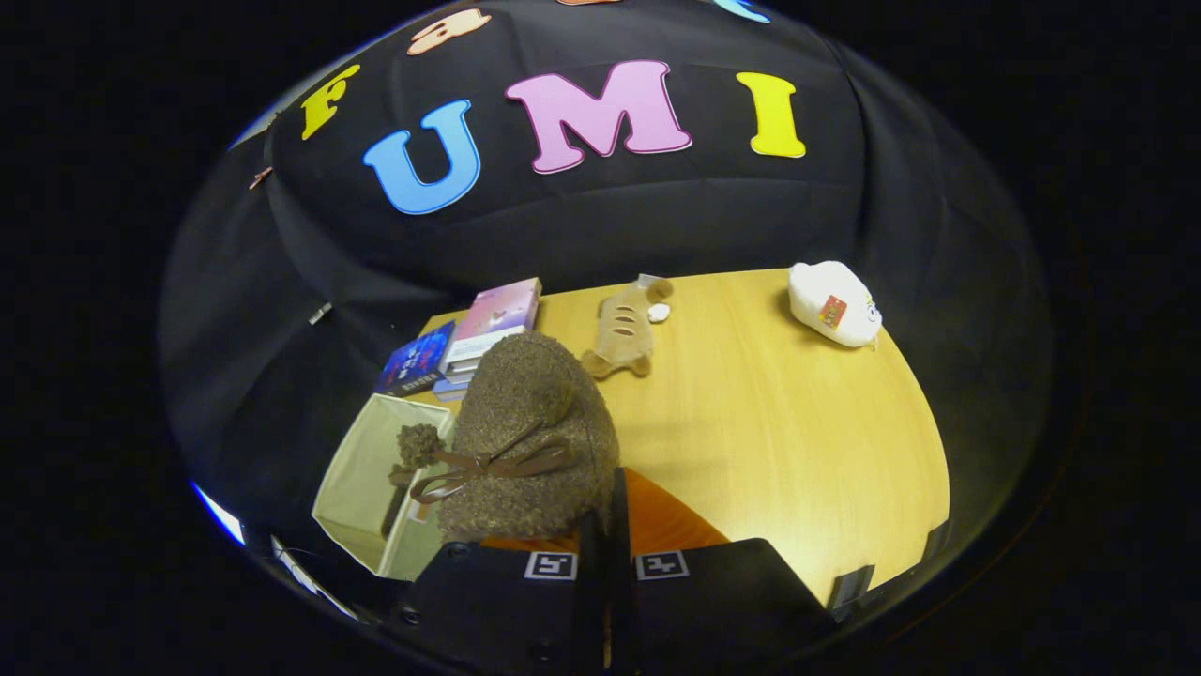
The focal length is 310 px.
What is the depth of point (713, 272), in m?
0.765
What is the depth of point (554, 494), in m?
0.101
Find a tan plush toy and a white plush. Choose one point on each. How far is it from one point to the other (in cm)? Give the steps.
Tan plush toy: at (623, 325), depth ≈ 50.9 cm
White plush: at (823, 284), depth ≈ 40.1 cm
Difference in the image plane ≈ 33.2 cm
Depth difference = 50.9 - 40.1 = 10.8 cm
Distance = sqrt(difference in the image plane^2 + depth difference^2) = sqrt(33.2^2 + 10.8^2) = 34.9 cm
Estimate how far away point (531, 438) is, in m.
0.123
